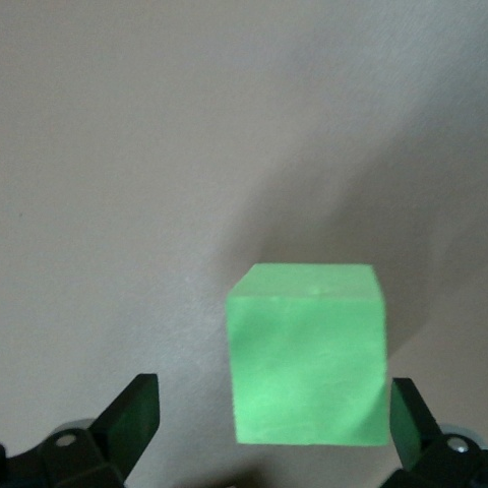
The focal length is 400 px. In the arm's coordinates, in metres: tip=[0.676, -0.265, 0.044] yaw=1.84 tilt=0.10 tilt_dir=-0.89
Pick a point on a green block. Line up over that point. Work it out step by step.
Green block: at (305, 322)
Going straight down, the gripper lands at: (276, 397)
Error right in the picture: about 0.013 m
Error up in the picture: about 0.037 m
Picture right, in the arm's axes = (cos(yaw), sin(yaw)) = (cos(1.84), sin(1.84)) = (-0.266, 0.964)
Picture up, in the arm's axes = (-sin(yaw), cos(yaw)) = (-0.964, -0.266)
Move = error right * picture right + error up * picture up = 0.013 * (-0.266, 0.964) + 0.037 * (-0.964, -0.266) = (-0.039, 0.003) m
New position = tip + move = (0.676, -0.265) + (-0.039, 0.003) = (0.637, -0.262) m
Length of the move = sqrt((-0.039)^2 + 0.003^2) = 0.039 m
Lined up before the move (within 0.02 m)? 0.039 >= 0.02, so no
